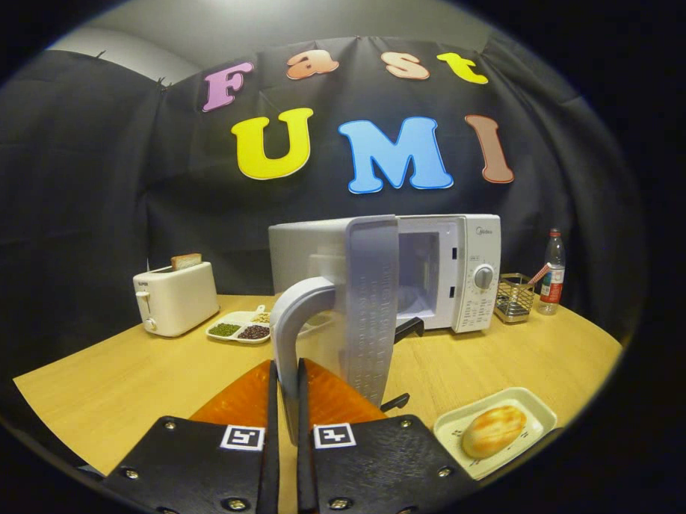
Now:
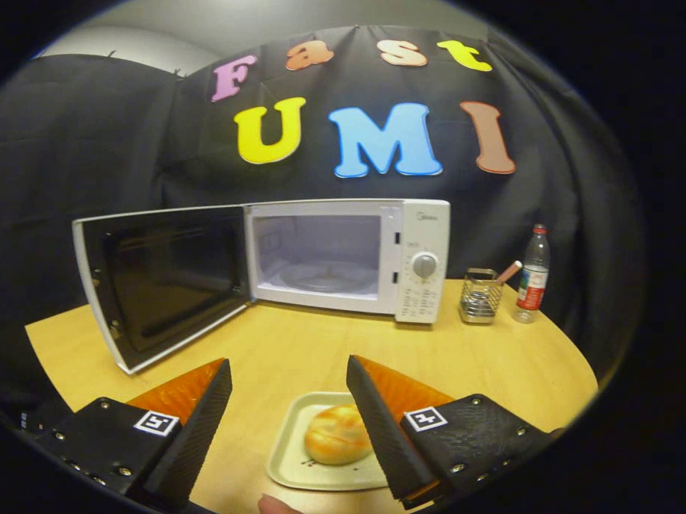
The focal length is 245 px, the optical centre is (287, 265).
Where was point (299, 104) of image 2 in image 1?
[306, 115]
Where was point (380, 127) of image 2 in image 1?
[393, 141]
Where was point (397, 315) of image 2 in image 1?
[456, 327]
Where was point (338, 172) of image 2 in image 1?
[352, 187]
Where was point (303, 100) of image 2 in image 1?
[310, 111]
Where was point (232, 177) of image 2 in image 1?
[230, 194]
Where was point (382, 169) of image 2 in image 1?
[396, 183]
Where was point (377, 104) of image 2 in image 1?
[386, 118]
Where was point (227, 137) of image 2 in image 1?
[223, 150]
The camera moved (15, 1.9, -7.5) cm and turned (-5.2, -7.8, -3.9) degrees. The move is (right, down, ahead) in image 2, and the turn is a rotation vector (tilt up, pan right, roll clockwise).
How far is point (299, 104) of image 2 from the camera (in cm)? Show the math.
In image 1: (306, 115)
Lens distortion: too large to triangulate
Estimated depth ≈ 70.9 cm
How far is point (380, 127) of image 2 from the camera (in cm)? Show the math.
In image 1: (393, 141)
Lens distortion: too large to triangulate
Estimated depth ≈ 60.8 cm
